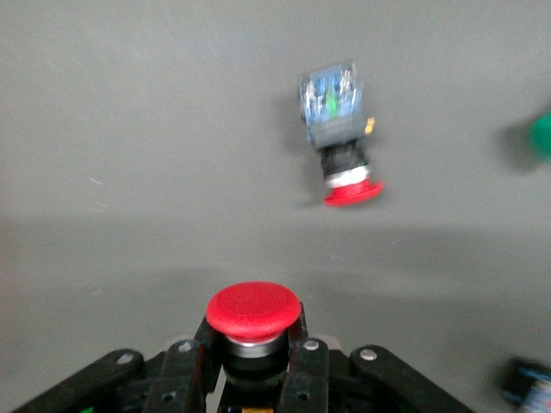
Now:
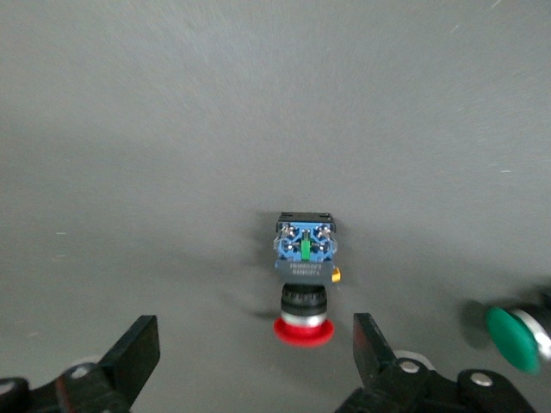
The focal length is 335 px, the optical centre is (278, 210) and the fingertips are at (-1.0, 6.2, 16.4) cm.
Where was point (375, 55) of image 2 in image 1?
out of view
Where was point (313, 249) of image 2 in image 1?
[339, 104]
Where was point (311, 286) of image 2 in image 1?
[346, 142]
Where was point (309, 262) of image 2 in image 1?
[339, 118]
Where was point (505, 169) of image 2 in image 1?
out of view
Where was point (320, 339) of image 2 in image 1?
[371, 192]
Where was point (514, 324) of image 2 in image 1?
out of view
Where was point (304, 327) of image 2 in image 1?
[351, 183]
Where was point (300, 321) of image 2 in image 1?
[347, 178]
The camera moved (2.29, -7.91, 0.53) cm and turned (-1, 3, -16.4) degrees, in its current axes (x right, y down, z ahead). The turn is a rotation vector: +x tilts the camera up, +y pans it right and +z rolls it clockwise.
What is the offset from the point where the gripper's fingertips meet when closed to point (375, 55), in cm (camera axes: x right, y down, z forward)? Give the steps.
Same point in image 1: out of view, so can't triangulate
Estimated depth ≈ 19.8 cm
Right of the camera = (x − centre x) × depth ÷ focal length = (375 − 278) × 19.8 ÷ 335 = 5.7 cm
Down from the camera = (y − centre y) × depth ÷ focal length = (55 − 210) × 19.8 ÷ 335 = -9.2 cm
Offset = (right, down, depth) − fingertips = (5.7, -9.2, 19.8) − (-1.0, 6.2, 16.4) = (6.7, -15.4, 3.4) cm
Between the fingers? no
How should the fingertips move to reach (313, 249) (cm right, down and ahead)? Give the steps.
Same point in image 1: (339, 104)
Lens distortion: small
Corrected for the turn = (339, 104) rotated by (1, -3, 16.4) degrees = (350, 118)
Disparity in y = 118 − 249 = -131 px
Pixels from centre = 118 − 210 = -92 px
Depth = (focal length × move down − pixels from centre × move ahead) ÷ disparity = (335 × (-7.91) − (-92) × 0.53) ÷ (-131) = (-2649.85 − (-48.76)) ÷ (-131) = -2601.09 ÷ (-131) = 19.9 cm
Right of the camera = (x − centre x) × depth ÷ focal length = (313 − 278) × 19.9 ÷ 335 = 2.1 cm
Down from the camera = (y − centre y) × depth ÷ focal length = (249 − 210) × 19.9 ÷ 335 = 2.3 cm
Offset = (right, down, depth) − fingertips = (2.1, 2.3, 19.9) − (-1.0, 6.2, 16.4) = (3.1, -3.9, 3.5) cm
Between the fingers? no
